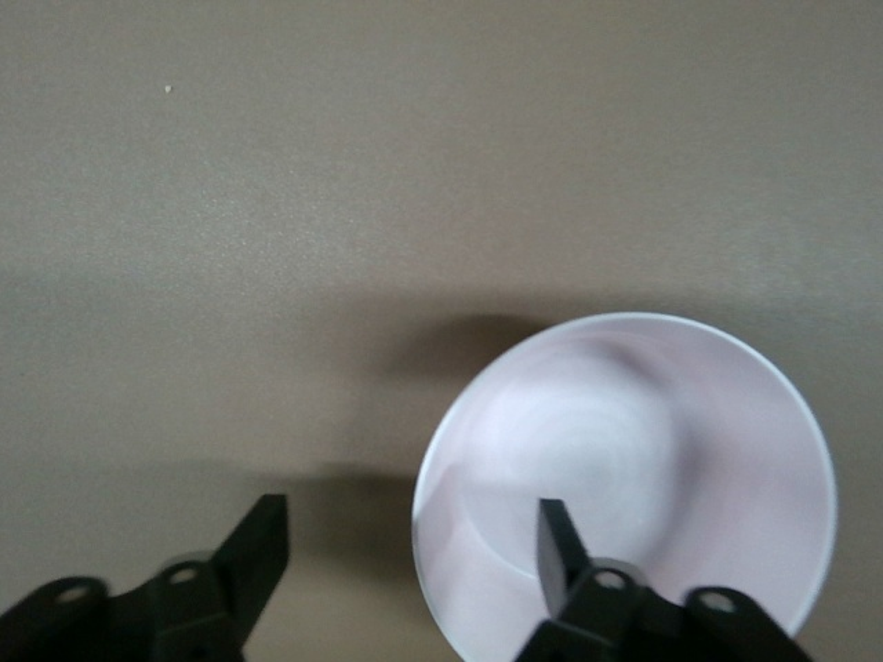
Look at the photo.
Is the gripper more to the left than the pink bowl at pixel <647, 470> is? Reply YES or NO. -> YES.
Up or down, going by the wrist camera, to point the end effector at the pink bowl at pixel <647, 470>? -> Up.
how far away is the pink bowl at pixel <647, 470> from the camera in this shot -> 19 centimetres.
